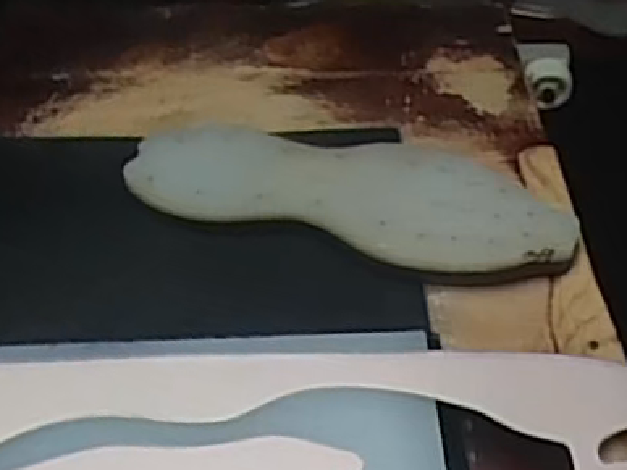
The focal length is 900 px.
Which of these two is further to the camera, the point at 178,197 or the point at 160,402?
the point at 178,197

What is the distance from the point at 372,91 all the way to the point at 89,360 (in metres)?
0.323

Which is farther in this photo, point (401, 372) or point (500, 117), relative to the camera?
point (500, 117)

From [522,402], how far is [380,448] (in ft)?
0.244

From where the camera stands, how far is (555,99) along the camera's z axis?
77.2cm

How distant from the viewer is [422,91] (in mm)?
704

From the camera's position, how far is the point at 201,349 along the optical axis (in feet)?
1.607

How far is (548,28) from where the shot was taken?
5.669 feet

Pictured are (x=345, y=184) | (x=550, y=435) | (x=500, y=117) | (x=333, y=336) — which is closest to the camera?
(x=550, y=435)

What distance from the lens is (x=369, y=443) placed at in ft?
1.469

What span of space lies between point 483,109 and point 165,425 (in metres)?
0.360

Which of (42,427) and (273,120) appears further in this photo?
(273,120)

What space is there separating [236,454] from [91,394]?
0.088 metres

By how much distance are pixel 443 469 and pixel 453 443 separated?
0.055 metres

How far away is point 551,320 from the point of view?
53.5 cm

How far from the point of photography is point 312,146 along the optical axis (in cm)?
61.0

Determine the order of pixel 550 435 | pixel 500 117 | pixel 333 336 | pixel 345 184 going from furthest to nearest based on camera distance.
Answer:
pixel 500 117, pixel 345 184, pixel 333 336, pixel 550 435

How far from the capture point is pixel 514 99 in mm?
690

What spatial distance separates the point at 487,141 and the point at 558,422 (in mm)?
269

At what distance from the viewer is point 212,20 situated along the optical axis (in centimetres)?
76.4

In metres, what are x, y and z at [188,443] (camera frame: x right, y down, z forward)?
(-0.061, 0.101, 0.448)

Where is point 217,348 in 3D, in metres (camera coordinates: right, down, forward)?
(-0.051, 0.061, 0.490)

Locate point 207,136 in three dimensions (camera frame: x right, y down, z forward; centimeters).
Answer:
(-7.2, -6.7, 61.7)
